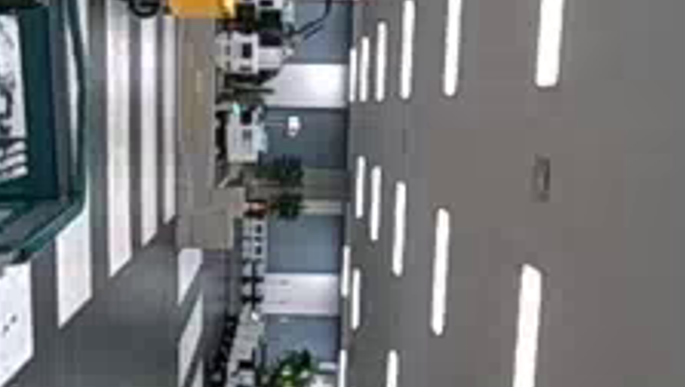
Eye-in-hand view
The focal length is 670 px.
**What's the distance to pixel (649, 13) from the camera position in metres?**
3.12 m

**What's the camera's distance to pixel (102, 127) in metres?**
3.72 m

**which of pixel (499, 367) and pixel (391, 62) does the camera see from farther away**
Pixel (391, 62)

**which of pixel (53, 333) and pixel (407, 253) does the camera see from farther away**
Pixel (407, 253)

**What distance is pixel (127, 330) from the camera at in metres?**
4.49 m

**Find the distance between pixel (499, 367) and pixel (53, 333). Give it in metres.**
3.22 m

